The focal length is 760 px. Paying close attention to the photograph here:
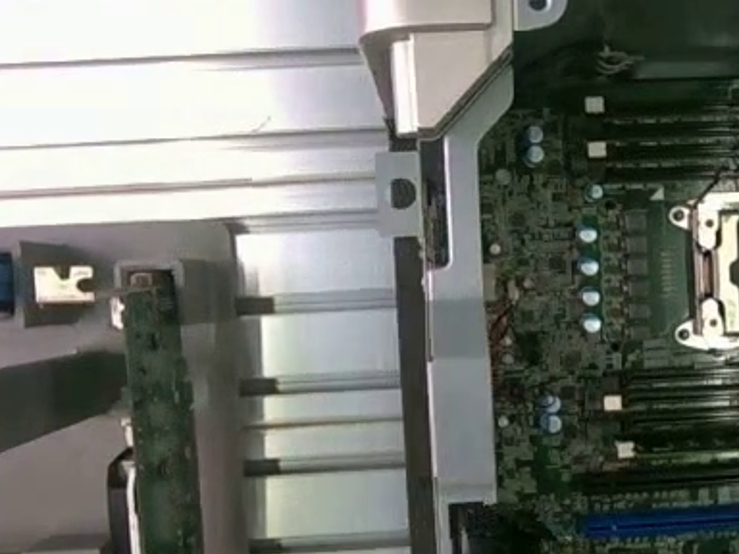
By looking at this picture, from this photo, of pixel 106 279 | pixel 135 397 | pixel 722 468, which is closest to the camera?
pixel 135 397

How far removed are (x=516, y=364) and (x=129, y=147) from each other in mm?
215

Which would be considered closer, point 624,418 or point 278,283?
point 624,418

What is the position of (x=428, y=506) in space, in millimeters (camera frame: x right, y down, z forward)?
(28, 108, 351)

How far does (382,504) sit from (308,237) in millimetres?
137

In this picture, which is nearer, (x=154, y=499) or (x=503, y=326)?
(x=154, y=499)

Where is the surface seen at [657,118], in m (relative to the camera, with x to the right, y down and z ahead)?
(0.132, -0.073, 0.337)

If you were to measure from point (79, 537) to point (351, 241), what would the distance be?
0.191 m

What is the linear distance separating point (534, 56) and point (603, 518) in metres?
0.211

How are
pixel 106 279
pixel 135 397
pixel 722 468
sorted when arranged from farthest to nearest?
pixel 106 279, pixel 722 468, pixel 135 397

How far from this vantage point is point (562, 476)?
34.6cm

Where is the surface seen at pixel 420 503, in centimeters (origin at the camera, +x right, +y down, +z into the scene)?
(2.4, 10.7, 35.4)

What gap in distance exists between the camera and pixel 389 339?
37.3 centimetres

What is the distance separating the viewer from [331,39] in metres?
0.376

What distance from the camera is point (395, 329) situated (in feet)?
1.223

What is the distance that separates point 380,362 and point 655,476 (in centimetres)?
14.2

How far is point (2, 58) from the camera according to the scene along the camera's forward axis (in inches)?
15.51

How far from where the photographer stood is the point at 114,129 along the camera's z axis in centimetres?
38.8

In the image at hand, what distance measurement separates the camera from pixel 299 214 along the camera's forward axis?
0.379m

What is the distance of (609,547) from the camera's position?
0.344 meters

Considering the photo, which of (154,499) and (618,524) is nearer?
(154,499)

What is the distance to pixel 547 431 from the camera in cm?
34.2

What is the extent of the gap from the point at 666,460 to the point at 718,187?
0.429ft
